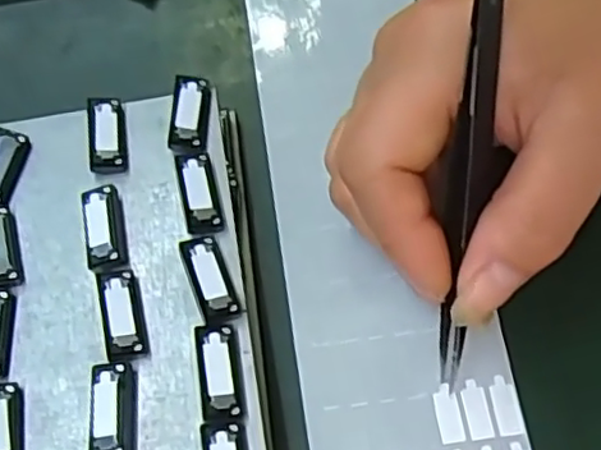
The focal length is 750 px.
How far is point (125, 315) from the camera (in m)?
0.22
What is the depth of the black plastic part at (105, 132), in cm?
24.5
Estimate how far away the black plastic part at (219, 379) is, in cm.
20.9
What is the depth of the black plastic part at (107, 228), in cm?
23.1
